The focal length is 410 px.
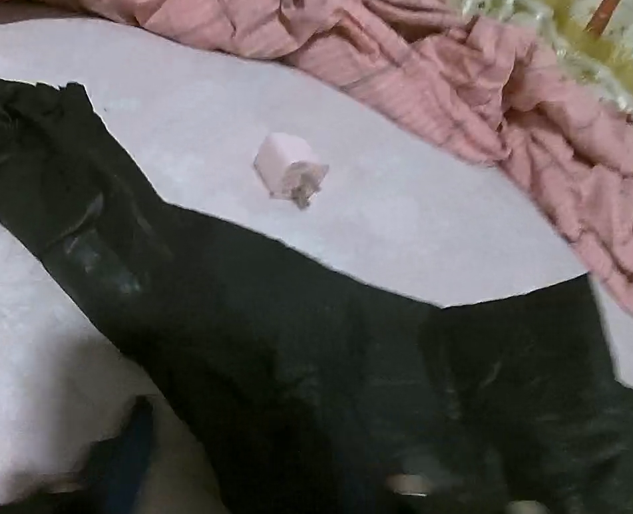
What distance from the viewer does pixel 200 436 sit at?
0.409 feet

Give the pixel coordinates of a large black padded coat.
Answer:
(291, 349)

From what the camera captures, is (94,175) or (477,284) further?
(477,284)

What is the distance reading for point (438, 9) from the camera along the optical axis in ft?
1.610

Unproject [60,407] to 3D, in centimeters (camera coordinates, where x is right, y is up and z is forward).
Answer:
(-8.2, -4.9, 10.7)

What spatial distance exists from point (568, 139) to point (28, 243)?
0.706 m

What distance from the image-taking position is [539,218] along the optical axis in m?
0.539

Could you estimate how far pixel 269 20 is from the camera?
369mm

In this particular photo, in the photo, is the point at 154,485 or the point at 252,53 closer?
the point at 154,485

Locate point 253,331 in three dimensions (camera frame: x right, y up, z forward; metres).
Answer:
(-0.023, -0.028, 0.148)

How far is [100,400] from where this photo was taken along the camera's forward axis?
11.7cm

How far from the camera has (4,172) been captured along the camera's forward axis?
134 mm

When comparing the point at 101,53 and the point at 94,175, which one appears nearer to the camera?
the point at 94,175

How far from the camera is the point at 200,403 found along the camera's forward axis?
0.127m

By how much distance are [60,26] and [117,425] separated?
35.6cm

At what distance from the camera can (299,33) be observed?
15.12 inches

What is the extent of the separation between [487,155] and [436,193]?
20.8 centimetres

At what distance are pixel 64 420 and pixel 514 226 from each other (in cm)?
47.9
